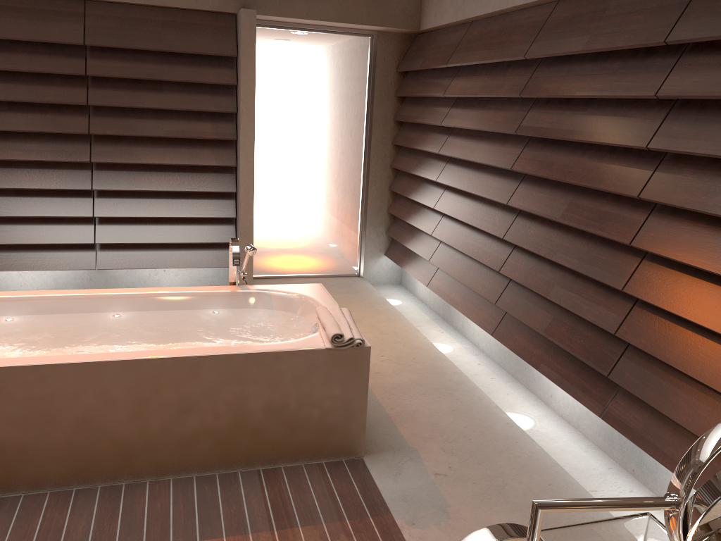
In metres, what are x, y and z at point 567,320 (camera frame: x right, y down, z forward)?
(0.99, 0.24, 2.97)

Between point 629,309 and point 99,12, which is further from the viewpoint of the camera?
point 99,12

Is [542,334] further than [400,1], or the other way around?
[400,1]

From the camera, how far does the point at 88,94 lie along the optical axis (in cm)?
417

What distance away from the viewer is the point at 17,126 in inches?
161

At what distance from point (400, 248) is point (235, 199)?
4.58 feet

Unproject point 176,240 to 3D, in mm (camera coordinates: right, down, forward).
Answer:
(-1342, -218, 4551)

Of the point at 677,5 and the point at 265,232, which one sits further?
the point at 265,232

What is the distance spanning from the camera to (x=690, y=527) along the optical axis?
54cm

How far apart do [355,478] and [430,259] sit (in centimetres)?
221

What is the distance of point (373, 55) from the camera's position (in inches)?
194

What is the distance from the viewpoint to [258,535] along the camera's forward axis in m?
2.12

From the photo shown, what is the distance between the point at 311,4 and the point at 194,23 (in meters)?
0.83

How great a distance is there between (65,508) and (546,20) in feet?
10.0

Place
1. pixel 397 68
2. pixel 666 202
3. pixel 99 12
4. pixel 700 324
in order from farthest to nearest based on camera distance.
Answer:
pixel 397 68, pixel 99 12, pixel 666 202, pixel 700 324

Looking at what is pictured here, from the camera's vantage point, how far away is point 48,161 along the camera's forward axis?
4261mm

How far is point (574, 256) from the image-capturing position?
9.38 feet

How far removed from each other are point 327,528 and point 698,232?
1671mm

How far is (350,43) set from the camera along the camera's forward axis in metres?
4.88

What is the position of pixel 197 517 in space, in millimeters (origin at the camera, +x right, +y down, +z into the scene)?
(-573, 867, 2194)

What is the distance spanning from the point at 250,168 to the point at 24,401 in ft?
8.30

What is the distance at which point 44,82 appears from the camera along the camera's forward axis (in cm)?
411

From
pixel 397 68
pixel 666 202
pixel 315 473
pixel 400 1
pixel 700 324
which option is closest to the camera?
pixel 700 324
